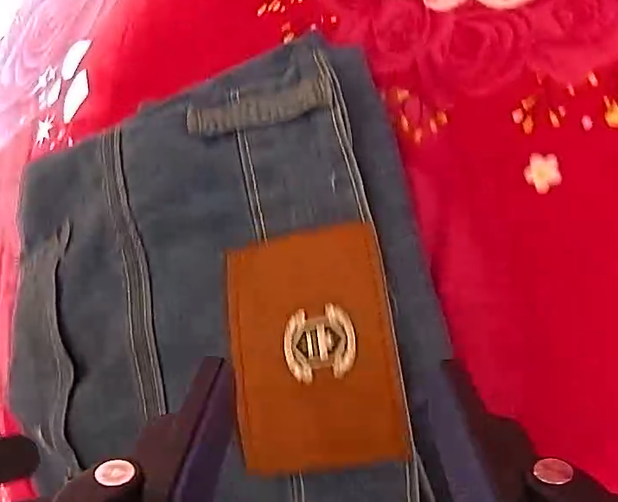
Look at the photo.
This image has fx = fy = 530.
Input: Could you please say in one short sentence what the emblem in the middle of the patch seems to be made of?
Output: The emblem seems to be made of metal.
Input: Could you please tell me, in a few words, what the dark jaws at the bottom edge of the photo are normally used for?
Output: Gripping and picking up objects
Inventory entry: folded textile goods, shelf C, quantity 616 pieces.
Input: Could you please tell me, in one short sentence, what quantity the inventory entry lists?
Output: The inventory entry lists a quantity of 616 pieces.
Input: Between the denim near <160, 260> and the surface at <132, 12>, which is further from where the shot was taken?
Output: The surface at <132, 12>
Input: The surface at <398, 205> — depth?
Output: 17.8 centimetres
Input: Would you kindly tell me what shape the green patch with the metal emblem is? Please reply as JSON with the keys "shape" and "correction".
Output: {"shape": "rectangular", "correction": "The patch is brown, not green."}
